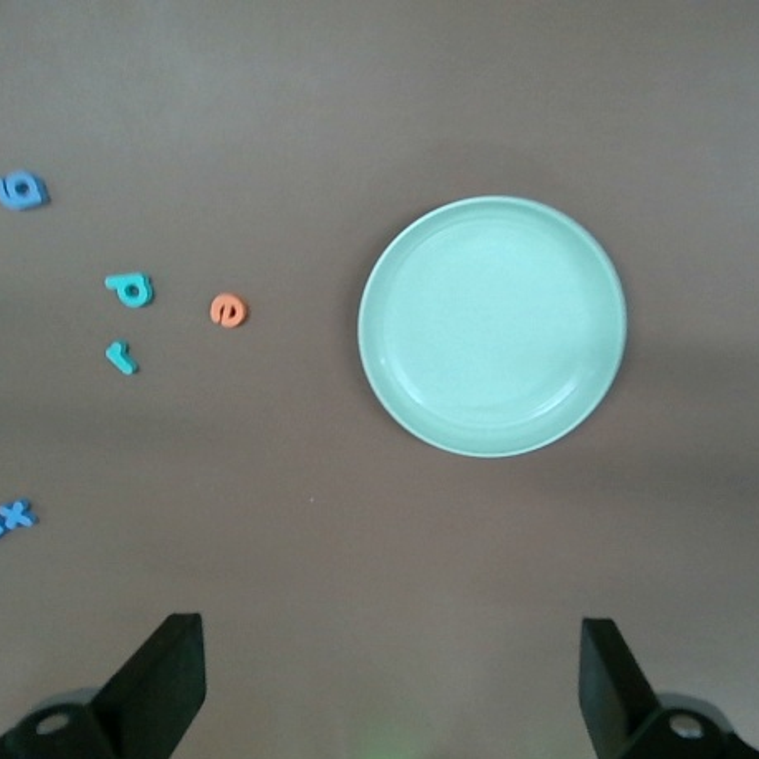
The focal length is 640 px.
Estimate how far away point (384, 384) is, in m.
0.501
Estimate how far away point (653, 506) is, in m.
0.545
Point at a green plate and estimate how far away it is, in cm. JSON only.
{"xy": [493, 315], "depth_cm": 49.5}
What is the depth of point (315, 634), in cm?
59.6
